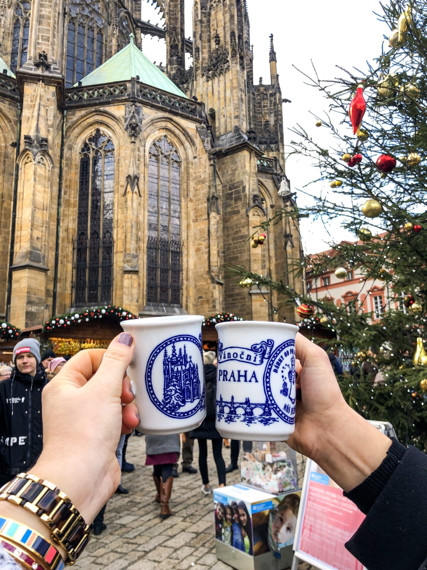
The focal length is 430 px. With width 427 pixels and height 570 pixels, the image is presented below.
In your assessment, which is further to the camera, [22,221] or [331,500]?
[22,221]

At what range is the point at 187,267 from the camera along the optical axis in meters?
16.6

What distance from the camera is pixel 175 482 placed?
592 centimetres

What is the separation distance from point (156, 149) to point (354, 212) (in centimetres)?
1450

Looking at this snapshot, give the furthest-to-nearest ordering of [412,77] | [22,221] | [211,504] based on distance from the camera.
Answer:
[22,221] > [211,504] > [412,77]

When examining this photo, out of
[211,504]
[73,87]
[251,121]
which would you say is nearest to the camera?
[211,504]

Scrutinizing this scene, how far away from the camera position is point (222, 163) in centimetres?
1856

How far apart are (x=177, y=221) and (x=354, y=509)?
14897 millimetres

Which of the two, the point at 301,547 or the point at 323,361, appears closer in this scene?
the point at 323,361

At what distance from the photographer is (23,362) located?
3637 millimetres

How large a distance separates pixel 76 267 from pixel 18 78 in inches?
265

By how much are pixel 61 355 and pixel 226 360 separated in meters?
9.70

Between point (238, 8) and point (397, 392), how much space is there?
21507 mm

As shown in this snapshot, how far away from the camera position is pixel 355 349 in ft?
11.5

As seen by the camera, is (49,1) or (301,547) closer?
(301,547)

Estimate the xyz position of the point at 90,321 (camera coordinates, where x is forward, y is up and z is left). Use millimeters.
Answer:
(10859, -928, 3132)

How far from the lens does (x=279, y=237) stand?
20.7m

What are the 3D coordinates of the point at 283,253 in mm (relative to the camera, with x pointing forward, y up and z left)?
(20547, 1497, -3375)

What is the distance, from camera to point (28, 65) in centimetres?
1498

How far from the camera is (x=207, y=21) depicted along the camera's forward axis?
19.8 metres

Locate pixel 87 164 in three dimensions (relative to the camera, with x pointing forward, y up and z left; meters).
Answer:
(16.22, 4.61, 4.81)

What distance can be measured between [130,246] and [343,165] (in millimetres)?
12181

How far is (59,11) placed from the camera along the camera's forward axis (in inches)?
629
